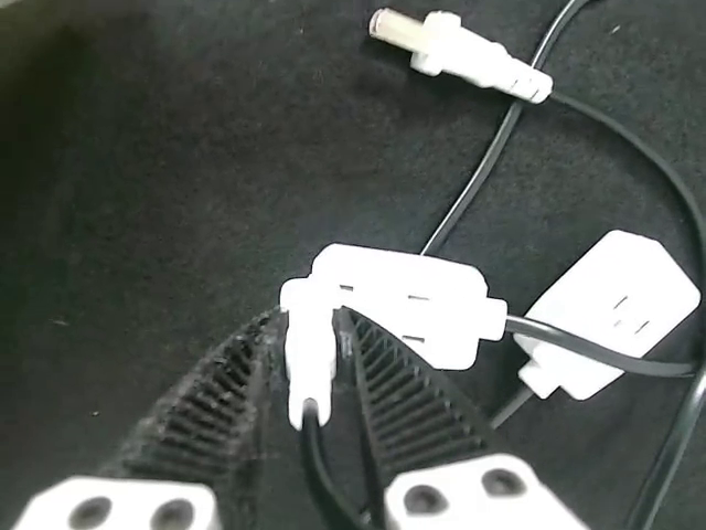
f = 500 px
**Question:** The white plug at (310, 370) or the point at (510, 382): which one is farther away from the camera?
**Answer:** That's the point at (510, 382).

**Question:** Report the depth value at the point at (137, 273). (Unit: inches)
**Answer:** Depth: 6.0 inches.

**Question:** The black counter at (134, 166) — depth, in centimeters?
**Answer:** It's about 14.5 centimeters away.

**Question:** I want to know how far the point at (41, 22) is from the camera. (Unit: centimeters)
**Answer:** I'd estimate 13.5 centimeters.

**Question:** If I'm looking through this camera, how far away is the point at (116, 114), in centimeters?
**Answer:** It's 14.2 centimeters away.

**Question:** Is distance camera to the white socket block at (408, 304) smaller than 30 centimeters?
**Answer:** Yes.

